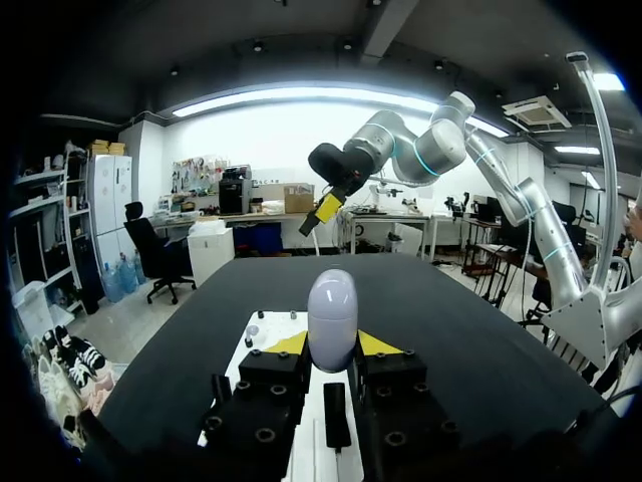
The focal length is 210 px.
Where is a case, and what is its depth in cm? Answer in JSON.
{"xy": [333, 319], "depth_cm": 9.6}
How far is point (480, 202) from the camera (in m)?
3.284
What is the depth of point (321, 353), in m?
0.097
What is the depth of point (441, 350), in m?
0.271
